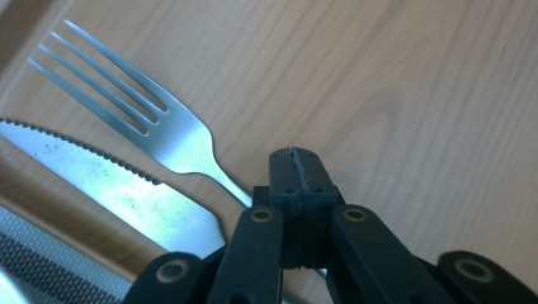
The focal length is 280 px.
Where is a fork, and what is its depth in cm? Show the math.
Pixel: (174, 138)
Edge pixels: (132, 141), (169, 93)
Apparent size = √((169 - 132)² + (141 - 93)²) = 61 px
Actual size ≈ 2.4 cm
Depth = focal length · actual size / apparent size = 280 · 2.4 / 61 = 11.0 cm
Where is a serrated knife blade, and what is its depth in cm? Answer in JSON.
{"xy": [151, 207], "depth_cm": 10.7}
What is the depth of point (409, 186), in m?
0.12
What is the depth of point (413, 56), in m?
0.12
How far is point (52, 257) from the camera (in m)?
0.11
